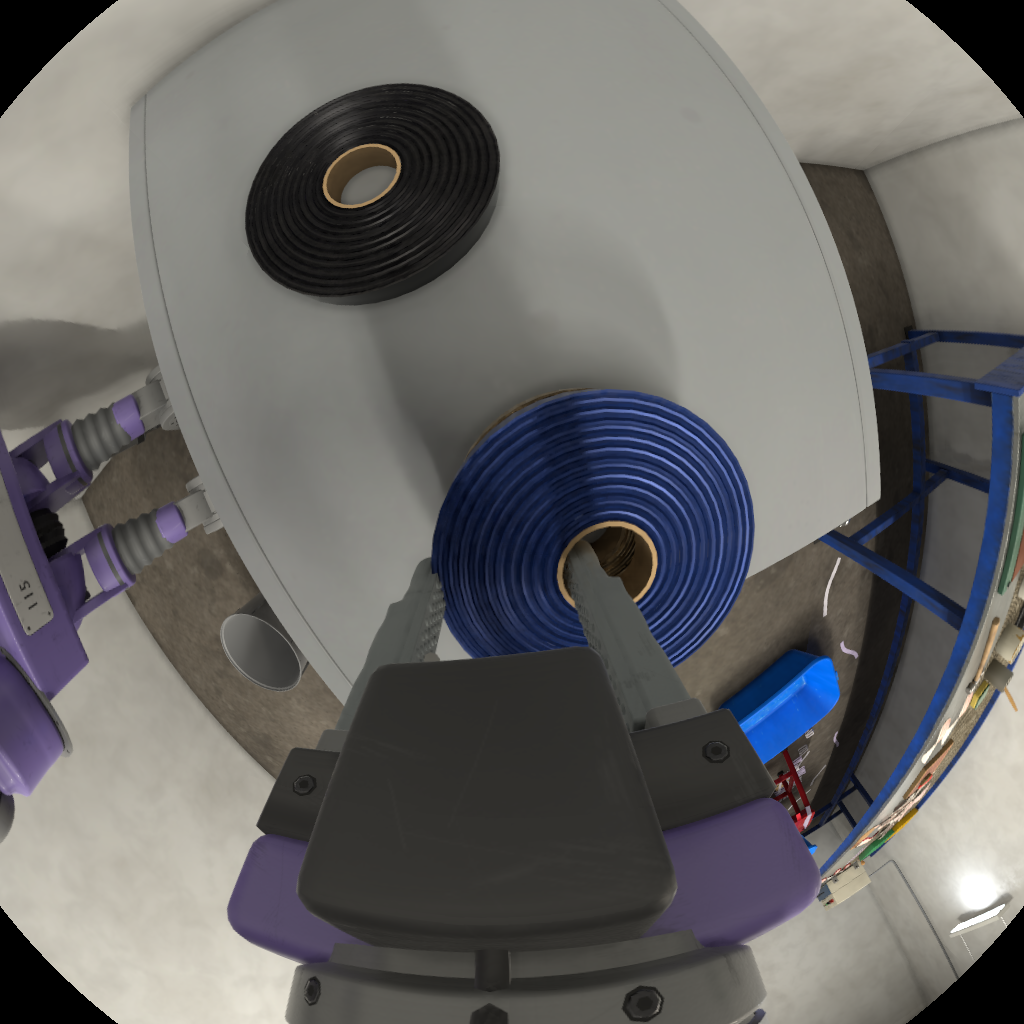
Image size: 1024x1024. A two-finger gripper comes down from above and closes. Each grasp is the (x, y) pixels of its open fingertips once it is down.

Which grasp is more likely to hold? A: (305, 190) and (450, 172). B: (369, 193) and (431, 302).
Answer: B

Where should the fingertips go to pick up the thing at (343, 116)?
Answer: [[364, 195], [494, 249]]

